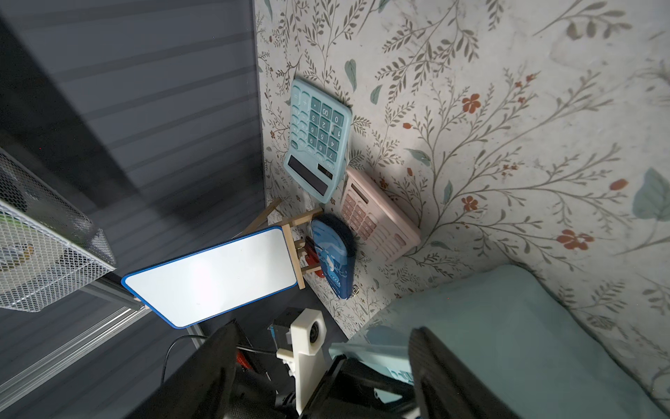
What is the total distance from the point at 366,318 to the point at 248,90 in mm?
554

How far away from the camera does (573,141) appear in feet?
0.537

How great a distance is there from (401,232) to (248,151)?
460 millimetres

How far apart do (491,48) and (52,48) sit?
449mm

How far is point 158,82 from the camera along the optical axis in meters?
0.363

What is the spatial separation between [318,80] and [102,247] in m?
0.438

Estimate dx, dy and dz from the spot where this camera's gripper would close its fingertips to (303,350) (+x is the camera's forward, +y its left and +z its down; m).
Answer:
(0.130, 0.021, 0.079)

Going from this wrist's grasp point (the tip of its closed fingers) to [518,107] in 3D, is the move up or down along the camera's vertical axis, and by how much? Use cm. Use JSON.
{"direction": "up", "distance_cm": 11.9}

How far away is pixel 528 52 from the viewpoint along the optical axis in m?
0.160

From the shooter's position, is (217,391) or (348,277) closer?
(217,391)

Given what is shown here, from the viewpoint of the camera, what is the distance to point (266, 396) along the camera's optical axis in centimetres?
25.4

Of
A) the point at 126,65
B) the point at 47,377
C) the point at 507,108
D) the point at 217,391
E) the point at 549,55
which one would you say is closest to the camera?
the point at 217,391

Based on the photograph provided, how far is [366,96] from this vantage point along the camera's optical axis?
10.78 inches

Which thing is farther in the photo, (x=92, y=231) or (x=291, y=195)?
(x=291, y=195)

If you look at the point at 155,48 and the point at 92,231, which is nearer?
the point at 155,48

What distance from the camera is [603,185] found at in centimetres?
16.2

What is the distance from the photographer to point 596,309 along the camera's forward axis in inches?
7.78

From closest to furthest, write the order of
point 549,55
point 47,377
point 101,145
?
point 549,55 → point 101,145 → point 47,377

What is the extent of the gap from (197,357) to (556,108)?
0.245 meters

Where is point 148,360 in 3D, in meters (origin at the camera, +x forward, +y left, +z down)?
(0.691, 0.517, 0.426)

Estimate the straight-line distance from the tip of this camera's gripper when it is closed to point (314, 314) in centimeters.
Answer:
15.9

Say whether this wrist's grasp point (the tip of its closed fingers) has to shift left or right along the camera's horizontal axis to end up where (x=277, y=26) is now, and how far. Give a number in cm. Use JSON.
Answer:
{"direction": "left", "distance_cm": 6.7}

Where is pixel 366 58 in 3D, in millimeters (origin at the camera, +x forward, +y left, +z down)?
(251, -44, -146)

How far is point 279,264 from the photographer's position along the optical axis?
521 millimetres

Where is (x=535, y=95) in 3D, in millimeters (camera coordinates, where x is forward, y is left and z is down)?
(168, -151, -73)

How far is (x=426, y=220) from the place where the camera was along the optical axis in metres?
0.289

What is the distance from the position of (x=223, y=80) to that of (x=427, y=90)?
1.214 ft
